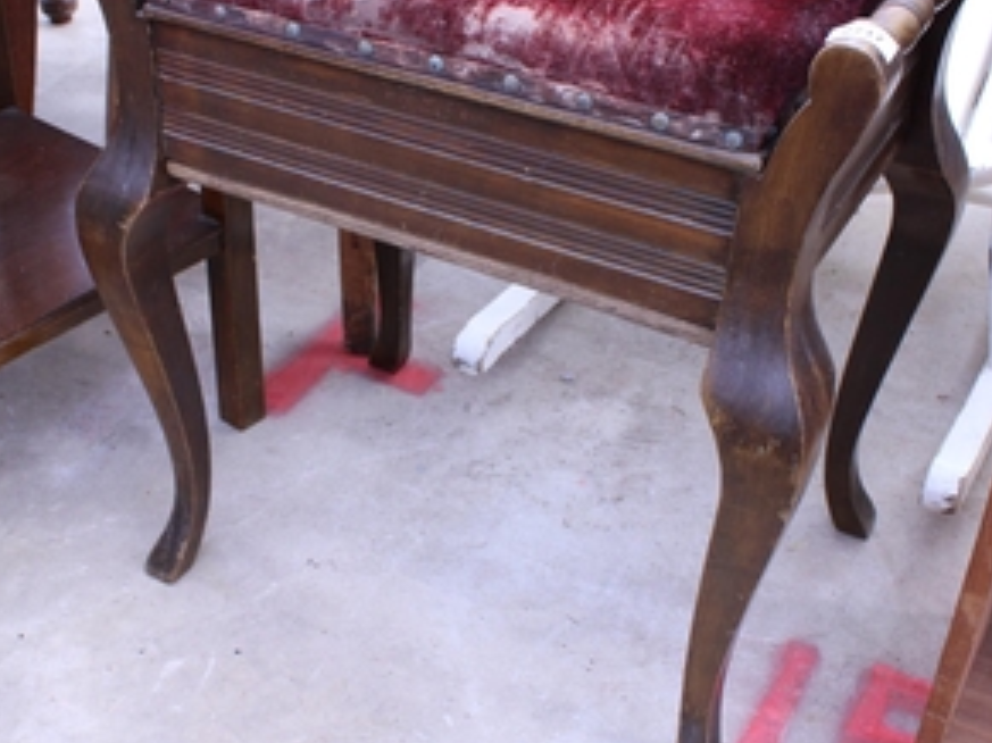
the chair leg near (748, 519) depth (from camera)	131.4 centimeters.
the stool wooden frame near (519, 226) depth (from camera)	132.7 centimeters.
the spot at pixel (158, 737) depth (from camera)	151.0 centimeters.
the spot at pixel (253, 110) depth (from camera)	140.1 centimeters.
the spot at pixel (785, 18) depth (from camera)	125.3 centimeters.
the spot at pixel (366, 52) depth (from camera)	131.8 centimeters.
